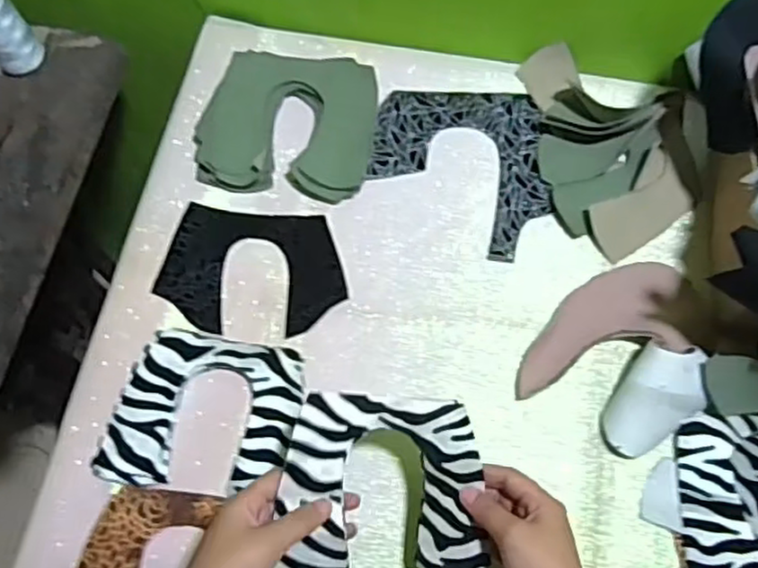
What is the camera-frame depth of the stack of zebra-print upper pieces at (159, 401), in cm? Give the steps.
Opposite edges: (113, 410), (300, 410)
Actual span across the view: about 15.2 cm
Apparent span = 300 - 113 = 187 px
Focal length: about 700 px
Depth = focal length * actual span / apparent span = 700 * 15.2 / 187 = 56.9 cm
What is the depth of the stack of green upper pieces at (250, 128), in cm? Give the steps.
Opposite edges: (195, 127), (376, 127)
Actual span across the view: about 16.8 cm
Apparent span = 376 - 195 = 181 px
Depth = focal length * actual span / apparent span = 700 * 16.8 / 181 = 65.0 cm
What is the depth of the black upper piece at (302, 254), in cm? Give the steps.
Opposite edges: (157, 274), (347, 293)
Actual span across the view: about 17.0 cm
Apparent span = sqrt((347 - 157)^2 + (293 - 274)^2) = 191 px
Depth = focal length * actual span / apparent span = 700 * 17.0 / 191 = 62.3 cm
